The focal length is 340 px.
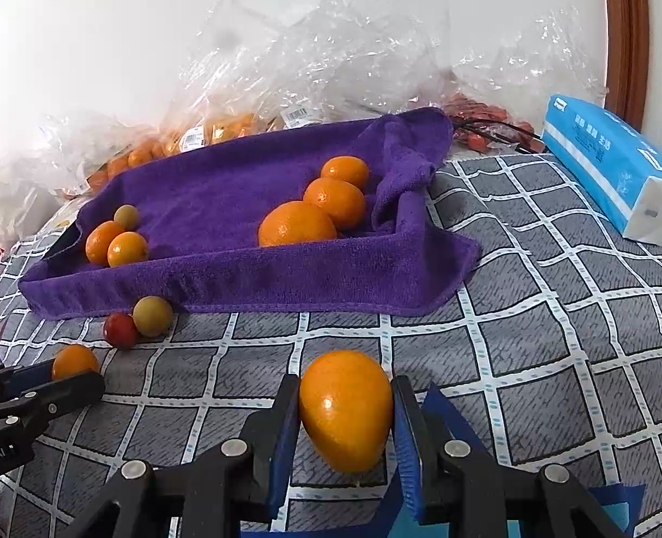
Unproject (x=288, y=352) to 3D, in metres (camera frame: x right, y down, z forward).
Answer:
(-0.021, 0.040, 0.159)

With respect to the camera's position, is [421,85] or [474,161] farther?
[421,85]

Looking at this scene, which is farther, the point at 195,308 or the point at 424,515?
the point at 195,308

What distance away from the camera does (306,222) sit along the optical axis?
174mm

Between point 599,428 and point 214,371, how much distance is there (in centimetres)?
17.7

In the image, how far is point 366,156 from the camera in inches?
11.08

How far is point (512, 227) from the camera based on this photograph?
0.205m

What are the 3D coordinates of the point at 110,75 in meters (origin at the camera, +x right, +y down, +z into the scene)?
(-0.403, -0.363, 0.439)

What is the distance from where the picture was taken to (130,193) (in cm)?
34.4

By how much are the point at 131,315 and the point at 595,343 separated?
0.891 feet

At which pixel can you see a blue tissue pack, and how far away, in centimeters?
(617, 169), 16.7 centimeters

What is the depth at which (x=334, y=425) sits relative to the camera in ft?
0.305

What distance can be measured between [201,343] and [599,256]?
0.791ft

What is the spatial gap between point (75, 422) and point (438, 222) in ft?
0.861

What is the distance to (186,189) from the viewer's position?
33.7 centimetres

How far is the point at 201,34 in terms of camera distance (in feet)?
1.135

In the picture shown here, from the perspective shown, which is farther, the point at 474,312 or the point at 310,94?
the point at 310,94

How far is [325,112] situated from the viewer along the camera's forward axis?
14.14 inches
